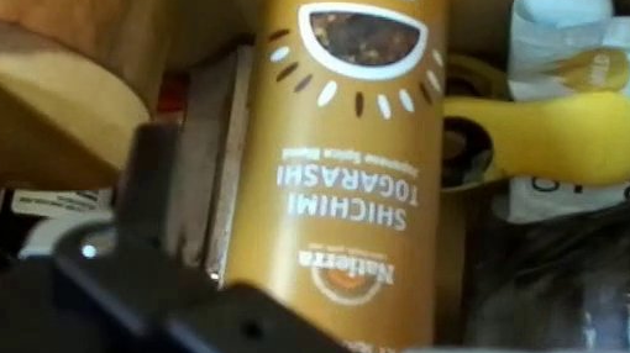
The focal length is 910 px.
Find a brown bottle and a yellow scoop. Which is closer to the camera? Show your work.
Brown bottle: pixel (336, 203), depth ≈ 19.3 cm
Yellow scoop: pixel (578, 138), depth ≈ 25.7 cm
Depths: 19.3 < 25.7
Closer: brown bottle
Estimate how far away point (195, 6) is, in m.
0.27
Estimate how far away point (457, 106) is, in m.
0.26
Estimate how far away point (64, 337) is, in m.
0.11
